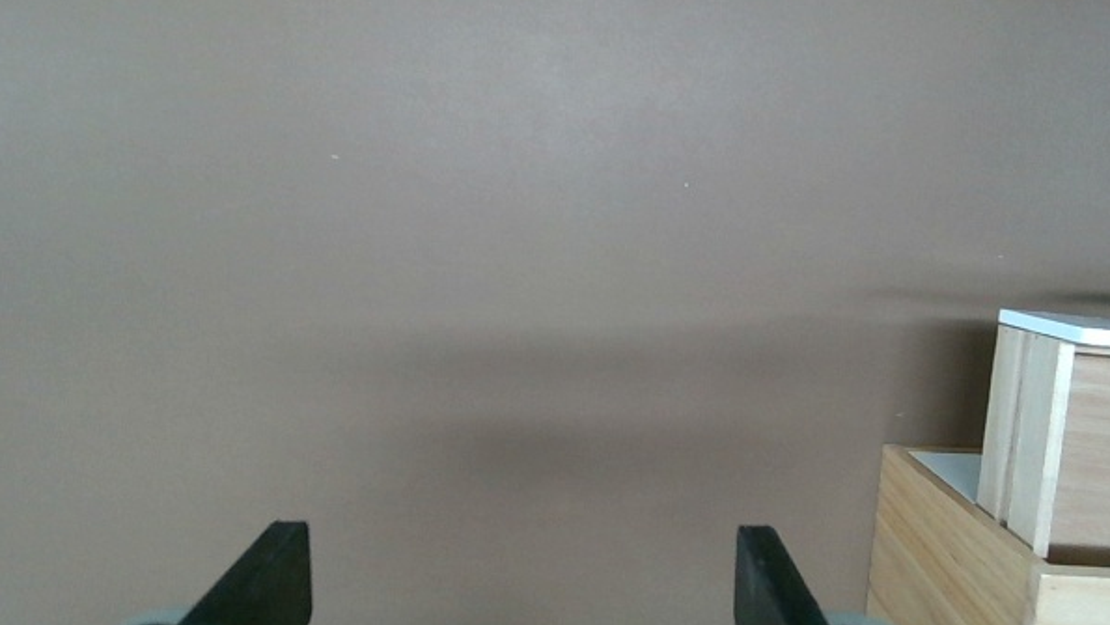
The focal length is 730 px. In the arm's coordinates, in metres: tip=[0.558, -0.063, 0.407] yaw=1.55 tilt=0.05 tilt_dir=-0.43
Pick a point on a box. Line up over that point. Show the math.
Box: at (1073, 435)
Where the gripper would land: (568, 277)
Gap right in the picture ≈ 0.317 m
Gap up in the picture ≈ -0.086 m
Picture right, in the arm's axes = (cos(yaw), sin(yaw)) = (cos(1.55), sin(1.55)) = (0.021, 1.000)
Picture up, in the arm's axes = (-sin(yaw), cos(yaw)) = (-1.000, 0.021)
Move = gap right × picture right + gap up × picture up = 0.317 × (0.021, 1.000) + (-0.086) × (-1.000, 0.021) = (0.093, 0.315) m
Target = tip + move = (0.558, -0.063) + (0.093, 0.315) = (0.651, 0.252) m
Distance to move = √(0.093² + 0.315²) = 0.328 m
Lined up before the move (within 0.02 m)? 0.328 ≥ 0.02, so no
